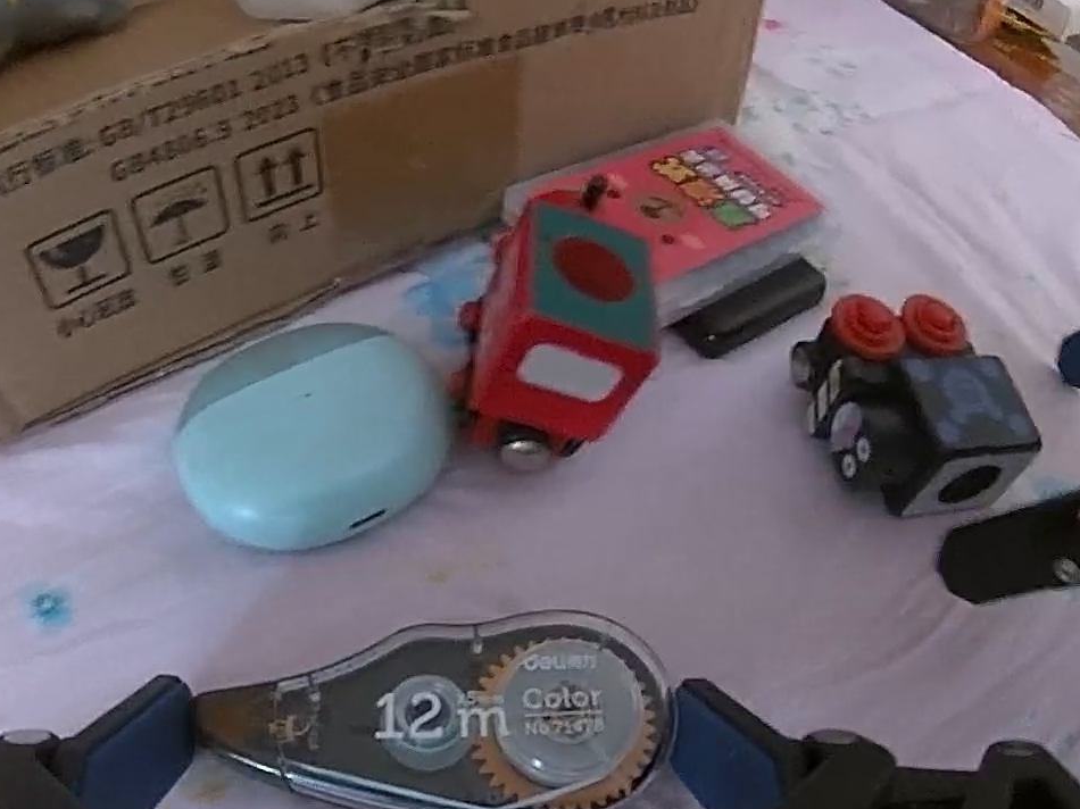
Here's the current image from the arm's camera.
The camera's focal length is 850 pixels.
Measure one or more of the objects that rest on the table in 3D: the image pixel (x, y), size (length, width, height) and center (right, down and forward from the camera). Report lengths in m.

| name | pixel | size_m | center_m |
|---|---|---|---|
| red toy train car | [563, 333] | [0.044, 0.035, 0.050] | [0.001, -0.012, 0.175] |
| black toy train | [903, 405] | [0.048, 0.046, 0.030] | [0.089, 0.001, 0.191] |

